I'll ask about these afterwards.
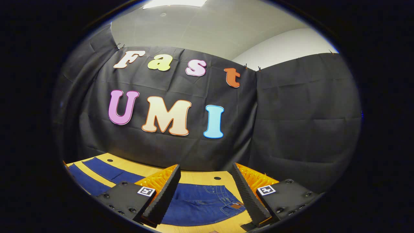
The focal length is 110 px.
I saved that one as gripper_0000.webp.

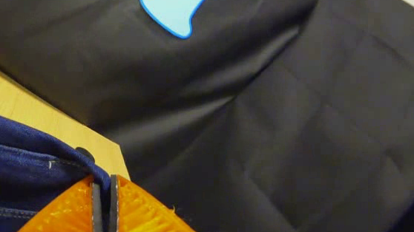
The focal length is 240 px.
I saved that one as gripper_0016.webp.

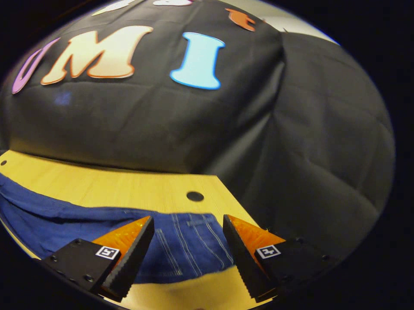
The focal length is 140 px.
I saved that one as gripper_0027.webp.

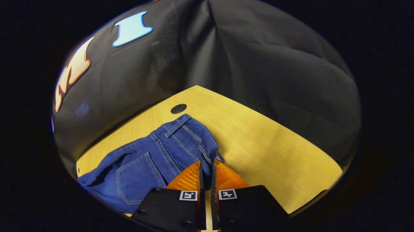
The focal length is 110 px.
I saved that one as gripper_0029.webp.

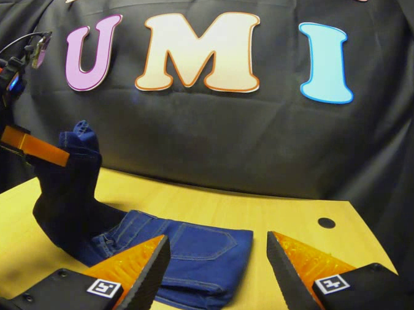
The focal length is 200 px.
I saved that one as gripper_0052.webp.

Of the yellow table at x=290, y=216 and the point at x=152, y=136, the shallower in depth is the yellow table at x=290, y=216.
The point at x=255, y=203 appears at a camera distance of 58.0 cm.
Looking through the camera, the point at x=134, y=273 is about 8.3 cm away.
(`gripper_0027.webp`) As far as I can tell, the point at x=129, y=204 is 27.9 cm from the camera.
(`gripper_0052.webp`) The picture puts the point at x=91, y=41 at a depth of 52.6 cm.
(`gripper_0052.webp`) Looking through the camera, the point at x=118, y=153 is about 69.9 cm away.
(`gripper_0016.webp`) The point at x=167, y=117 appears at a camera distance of 73.1 cm.
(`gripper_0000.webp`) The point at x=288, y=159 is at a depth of 62.5 cm.
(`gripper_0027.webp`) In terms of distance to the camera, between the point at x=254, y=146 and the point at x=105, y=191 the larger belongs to the point at x=254, y=146.
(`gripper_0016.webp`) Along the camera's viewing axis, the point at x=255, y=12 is 61.1 cm out.
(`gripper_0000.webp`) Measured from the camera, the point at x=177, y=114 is 73.4 cm away.
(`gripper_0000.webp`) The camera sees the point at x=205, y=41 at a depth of 136.0 cm.
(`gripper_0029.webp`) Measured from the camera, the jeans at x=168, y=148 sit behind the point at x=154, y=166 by 3.3 cm.
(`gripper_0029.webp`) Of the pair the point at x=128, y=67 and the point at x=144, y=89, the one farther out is the point at x=144, y=89.
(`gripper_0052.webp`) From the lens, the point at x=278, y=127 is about 54.4 cm away.
